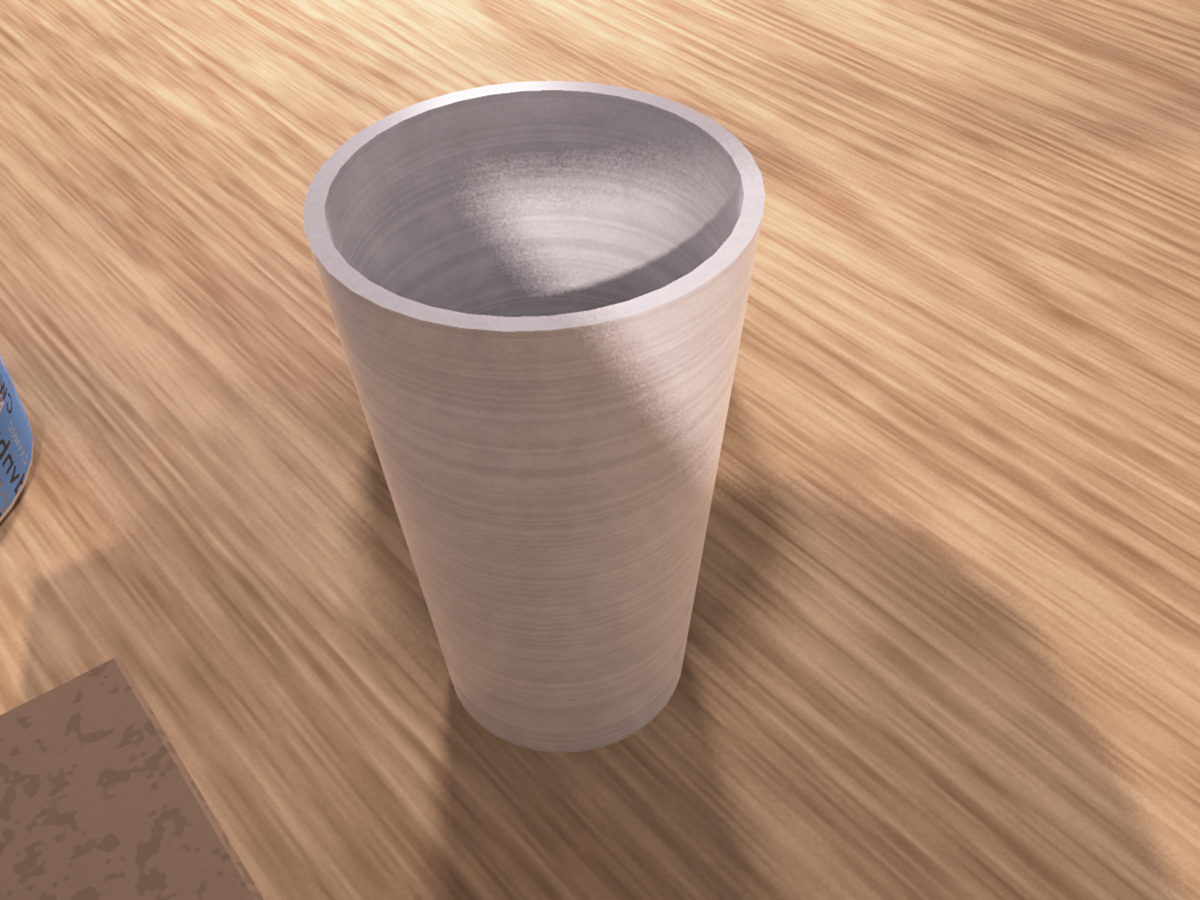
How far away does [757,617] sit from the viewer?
269 mm

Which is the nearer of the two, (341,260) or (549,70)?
(341,260)

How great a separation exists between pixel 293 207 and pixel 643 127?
0.20 m

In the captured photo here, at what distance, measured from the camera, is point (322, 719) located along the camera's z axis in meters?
0.25

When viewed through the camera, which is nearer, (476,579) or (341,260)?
(341,260)

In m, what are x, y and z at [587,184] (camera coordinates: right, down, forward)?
(-0.002, -0.045, 0.222)

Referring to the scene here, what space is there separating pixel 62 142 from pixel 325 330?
0.14 m

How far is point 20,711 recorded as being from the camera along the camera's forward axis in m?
0.15

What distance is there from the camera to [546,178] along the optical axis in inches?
8.74

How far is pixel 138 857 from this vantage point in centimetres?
13.6

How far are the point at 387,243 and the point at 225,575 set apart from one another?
0.334ft

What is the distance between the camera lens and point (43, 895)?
0.438ft

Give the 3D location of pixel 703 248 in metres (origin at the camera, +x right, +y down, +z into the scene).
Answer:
(0.017, -0.032, 0.212)

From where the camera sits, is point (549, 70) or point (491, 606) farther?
point (549, 70)

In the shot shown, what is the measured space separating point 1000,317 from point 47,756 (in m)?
0.26

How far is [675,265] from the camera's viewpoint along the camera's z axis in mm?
220

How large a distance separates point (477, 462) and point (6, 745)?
0.07 meters

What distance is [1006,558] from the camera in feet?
0.92

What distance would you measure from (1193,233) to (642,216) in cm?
21.4

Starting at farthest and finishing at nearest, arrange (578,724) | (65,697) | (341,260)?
(578,724) > (341,260) > (65,697)

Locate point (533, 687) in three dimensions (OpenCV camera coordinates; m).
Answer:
(-0.012, 0.041, 0.230)

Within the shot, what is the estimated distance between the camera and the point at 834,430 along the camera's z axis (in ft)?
1.01

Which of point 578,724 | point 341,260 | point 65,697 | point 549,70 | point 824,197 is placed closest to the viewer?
point 65,697
